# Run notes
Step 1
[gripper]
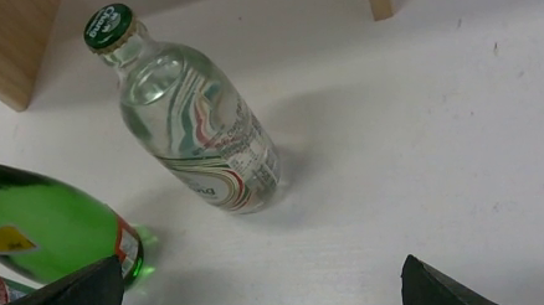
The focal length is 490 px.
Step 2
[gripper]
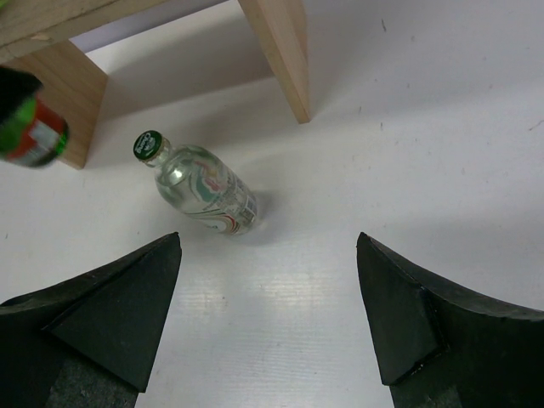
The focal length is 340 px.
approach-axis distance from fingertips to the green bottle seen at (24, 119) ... 14.4 cm
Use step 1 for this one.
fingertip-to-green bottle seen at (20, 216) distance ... 19.4 cm
